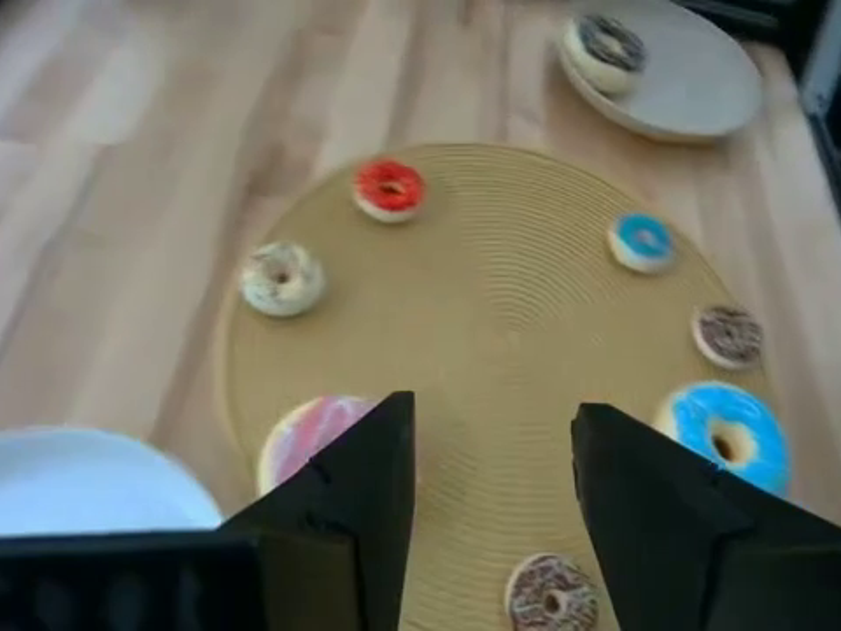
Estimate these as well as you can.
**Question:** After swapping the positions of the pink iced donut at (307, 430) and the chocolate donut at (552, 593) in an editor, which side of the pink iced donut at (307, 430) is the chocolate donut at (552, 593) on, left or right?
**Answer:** left

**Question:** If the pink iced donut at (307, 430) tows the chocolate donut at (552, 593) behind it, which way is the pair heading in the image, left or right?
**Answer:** left

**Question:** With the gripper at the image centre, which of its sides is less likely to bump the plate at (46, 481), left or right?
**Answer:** right

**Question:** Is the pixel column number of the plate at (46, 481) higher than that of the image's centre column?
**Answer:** no

